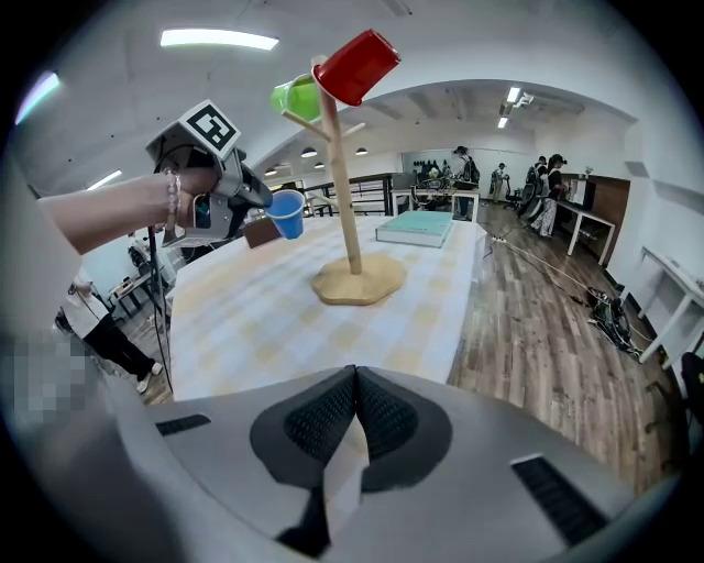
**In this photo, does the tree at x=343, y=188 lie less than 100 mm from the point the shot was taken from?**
no

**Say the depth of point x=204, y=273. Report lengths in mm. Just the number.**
499

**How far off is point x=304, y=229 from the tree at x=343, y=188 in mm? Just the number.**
573

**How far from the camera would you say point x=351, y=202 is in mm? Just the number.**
226

